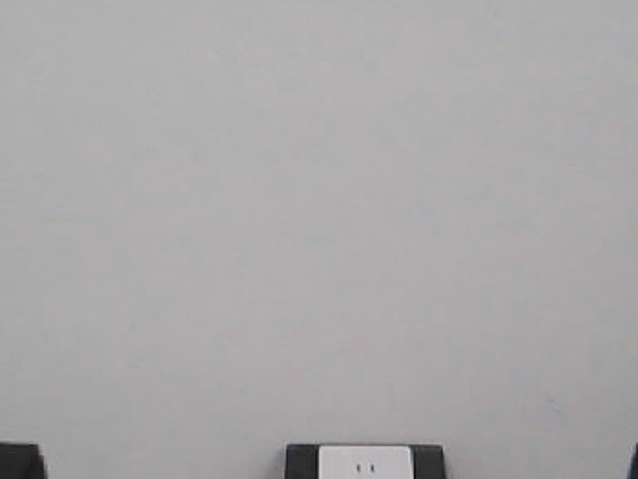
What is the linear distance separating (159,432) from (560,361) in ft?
1.216

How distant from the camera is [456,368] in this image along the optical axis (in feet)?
2.658

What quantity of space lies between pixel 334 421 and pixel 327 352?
0.068 m

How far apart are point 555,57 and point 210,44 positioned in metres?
0.284

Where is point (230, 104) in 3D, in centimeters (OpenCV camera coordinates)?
(-7.4, -11.3, 75.8)

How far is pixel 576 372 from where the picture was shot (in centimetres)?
81.1

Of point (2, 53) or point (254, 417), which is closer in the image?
point (2, 53)

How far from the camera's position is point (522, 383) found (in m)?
0.813

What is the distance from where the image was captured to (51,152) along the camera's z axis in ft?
2.513

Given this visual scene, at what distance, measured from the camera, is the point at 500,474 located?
2.736ft

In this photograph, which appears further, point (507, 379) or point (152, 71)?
point (507, 379)

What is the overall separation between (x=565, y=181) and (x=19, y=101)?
0.464m

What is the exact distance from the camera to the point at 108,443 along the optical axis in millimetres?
827

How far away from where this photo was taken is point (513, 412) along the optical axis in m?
0.820

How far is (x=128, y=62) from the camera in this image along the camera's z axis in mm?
750

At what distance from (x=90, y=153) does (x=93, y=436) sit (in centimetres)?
26.0

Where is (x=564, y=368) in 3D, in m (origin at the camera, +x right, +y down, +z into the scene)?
(0.222, 0.118, 0.810)

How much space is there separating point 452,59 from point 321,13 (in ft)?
0.375

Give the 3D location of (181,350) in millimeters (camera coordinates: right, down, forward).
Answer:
(-123, 100, 806)

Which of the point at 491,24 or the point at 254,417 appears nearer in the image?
the point at 491,24

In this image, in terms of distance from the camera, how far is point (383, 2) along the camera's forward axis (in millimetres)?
740
